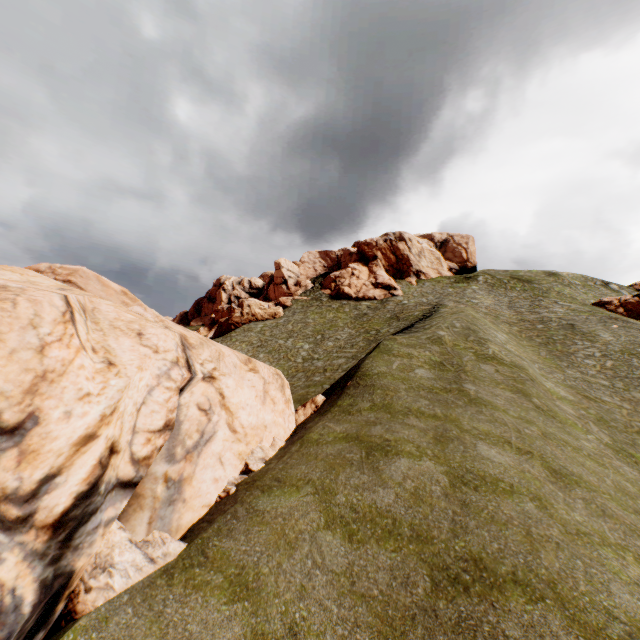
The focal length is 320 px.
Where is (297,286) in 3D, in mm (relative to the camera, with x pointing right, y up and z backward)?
(-4588, 6831, -65250)

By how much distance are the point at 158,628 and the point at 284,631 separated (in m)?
2.73

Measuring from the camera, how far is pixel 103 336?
9.25 metres

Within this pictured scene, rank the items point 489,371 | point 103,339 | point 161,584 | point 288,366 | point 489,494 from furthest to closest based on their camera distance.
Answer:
1. point 288,366
2. point 489,371
3. point 489,494
4. point 103,339
5. point 161,584

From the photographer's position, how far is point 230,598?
7.50m

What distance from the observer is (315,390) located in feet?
88.9

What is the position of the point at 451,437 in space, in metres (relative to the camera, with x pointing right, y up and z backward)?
(5.36, -4.79, -13.05)

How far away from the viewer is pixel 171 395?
1045cm

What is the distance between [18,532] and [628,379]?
33760 mm

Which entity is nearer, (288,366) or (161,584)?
(161,584)

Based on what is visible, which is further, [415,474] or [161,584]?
[415,474]

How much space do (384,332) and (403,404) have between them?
917 inches

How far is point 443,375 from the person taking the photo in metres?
19.8

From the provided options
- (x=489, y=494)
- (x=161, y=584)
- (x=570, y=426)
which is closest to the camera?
(x=161, y=584)

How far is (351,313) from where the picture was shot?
50031 mm

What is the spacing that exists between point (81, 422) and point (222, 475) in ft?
22.4

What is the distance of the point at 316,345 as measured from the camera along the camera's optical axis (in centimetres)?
3978

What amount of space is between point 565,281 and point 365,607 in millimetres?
67192

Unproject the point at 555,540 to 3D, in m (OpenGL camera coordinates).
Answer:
(6.29, -5.89, -8.55)

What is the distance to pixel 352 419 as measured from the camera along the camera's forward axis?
50.8 feet

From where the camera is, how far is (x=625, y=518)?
1016cm

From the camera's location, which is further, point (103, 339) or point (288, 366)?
point (288, 366)

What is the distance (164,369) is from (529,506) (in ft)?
40.0
